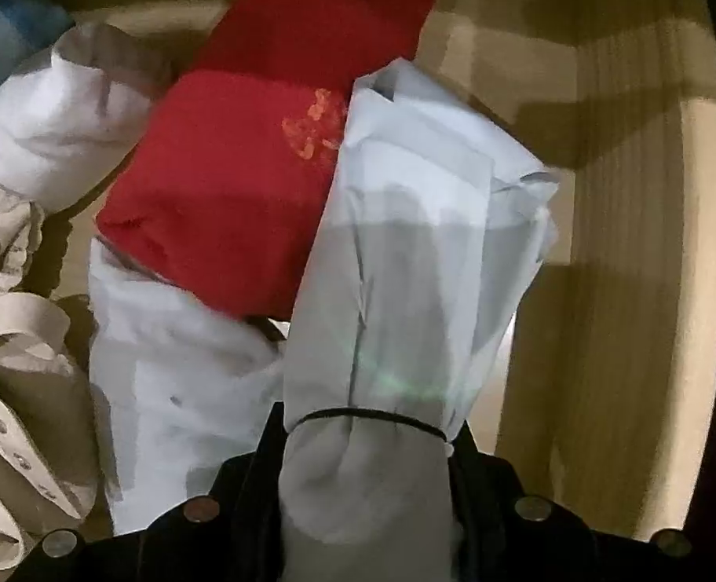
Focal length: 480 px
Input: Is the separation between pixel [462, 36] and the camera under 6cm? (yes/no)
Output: no
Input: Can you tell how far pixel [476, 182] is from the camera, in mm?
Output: 102mm
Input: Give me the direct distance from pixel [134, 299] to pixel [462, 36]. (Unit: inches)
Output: 5.7in
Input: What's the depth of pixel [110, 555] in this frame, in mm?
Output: 68mm
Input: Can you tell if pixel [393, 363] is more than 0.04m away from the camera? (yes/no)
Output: yes
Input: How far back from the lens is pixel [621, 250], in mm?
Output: 134mm
